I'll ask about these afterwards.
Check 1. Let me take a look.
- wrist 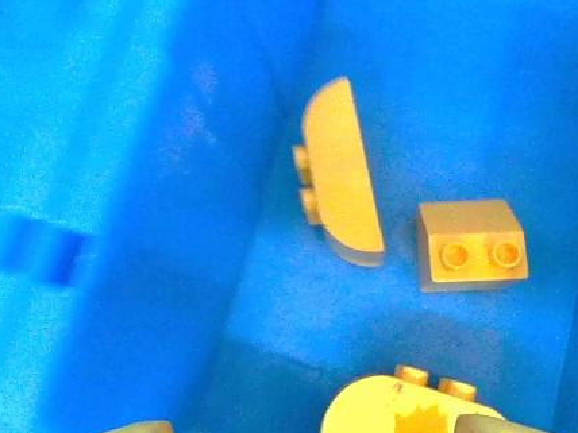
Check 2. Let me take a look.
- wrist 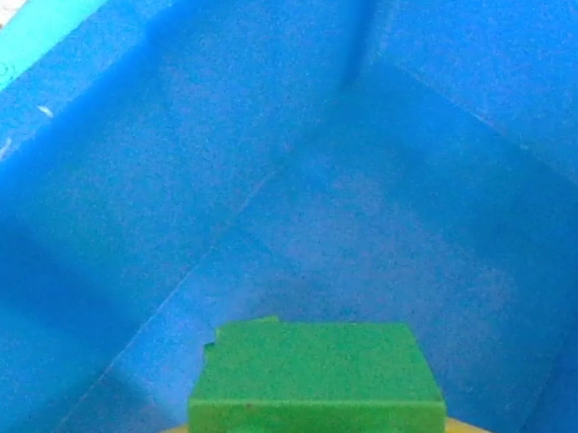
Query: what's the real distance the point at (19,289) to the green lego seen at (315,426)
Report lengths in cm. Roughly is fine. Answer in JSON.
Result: {"answer_cm": 7}
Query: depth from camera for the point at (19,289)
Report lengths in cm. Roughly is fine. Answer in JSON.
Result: {"answer_cm": 11}
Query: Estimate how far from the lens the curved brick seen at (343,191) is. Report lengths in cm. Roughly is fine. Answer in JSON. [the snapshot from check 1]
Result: {"answer_cm": 18}
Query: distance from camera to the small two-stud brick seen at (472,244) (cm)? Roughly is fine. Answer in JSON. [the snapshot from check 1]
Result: {"answer_cm": 17}
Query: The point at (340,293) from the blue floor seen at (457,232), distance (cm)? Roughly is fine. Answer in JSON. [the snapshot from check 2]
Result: {"answer_cm": 5}
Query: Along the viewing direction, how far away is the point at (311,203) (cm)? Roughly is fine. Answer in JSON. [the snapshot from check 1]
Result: {"answer_cm": 19}
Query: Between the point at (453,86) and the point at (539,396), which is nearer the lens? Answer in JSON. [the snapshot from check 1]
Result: {"answer": "point at (539,396)"}
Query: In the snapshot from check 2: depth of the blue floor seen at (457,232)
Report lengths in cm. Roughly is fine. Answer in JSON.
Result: {"answer_cm": 20}
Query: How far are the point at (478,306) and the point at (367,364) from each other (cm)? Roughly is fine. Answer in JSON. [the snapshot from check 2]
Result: {"answer_cm": 13}
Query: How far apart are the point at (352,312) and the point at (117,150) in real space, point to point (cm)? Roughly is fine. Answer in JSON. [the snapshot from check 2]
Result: {"answer_cm": 11}
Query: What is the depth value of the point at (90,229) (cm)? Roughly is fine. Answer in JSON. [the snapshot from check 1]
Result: {"answer_cm": 10}
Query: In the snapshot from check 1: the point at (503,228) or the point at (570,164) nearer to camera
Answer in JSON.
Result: {"answer": "point at (503,228)"}
